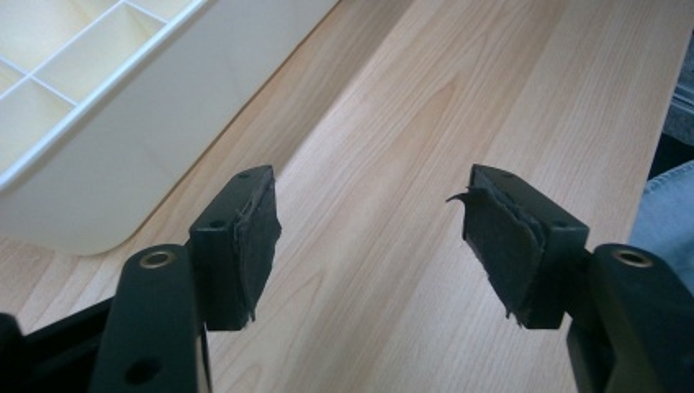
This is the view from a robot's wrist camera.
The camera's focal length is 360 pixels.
Point column 441, row 153 is more remote from the camera than point column 444, row 277 by 3 cm.
Point column 267, row 293 is more remote from the camera than point column 41, row 336 by 11 cm.
Point column 277, row 87 is more remote from the camera than point column 477, row 272 by 4 cm.
The distance from the camera to point column 599, row 230 is 19 cm.
The real-world distance between point column 477, row 272 and point column 267, row 293 is approximately 10 cm.
The vector from point column 444, row 277 to point column 41, row 336 has a length of 15 cm.
Point column 599, row 230 and point column 277, row 87 sit about 20 cm from each other.
